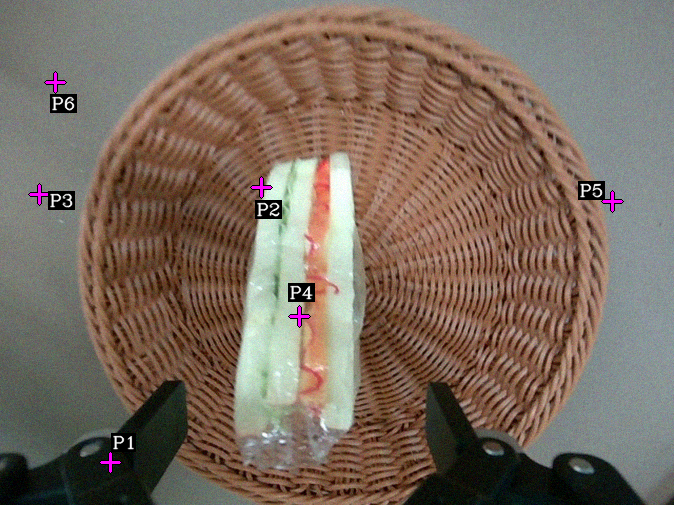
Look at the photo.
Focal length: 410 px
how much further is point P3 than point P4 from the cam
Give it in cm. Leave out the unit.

9.5

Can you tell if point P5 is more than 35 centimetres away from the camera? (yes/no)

No.

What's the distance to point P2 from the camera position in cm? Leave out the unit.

25.8

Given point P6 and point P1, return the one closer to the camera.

point P1

